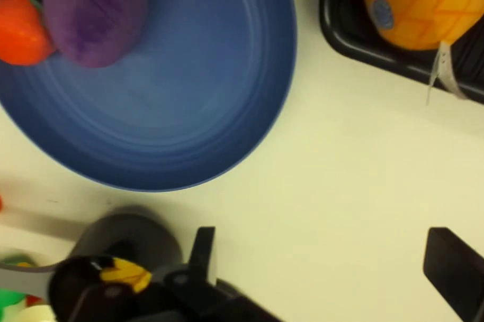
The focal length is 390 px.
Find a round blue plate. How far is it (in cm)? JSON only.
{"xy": [151, 122], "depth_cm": 36.1}
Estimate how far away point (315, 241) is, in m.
0.422
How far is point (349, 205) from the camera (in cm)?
40.4
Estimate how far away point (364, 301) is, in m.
0.459
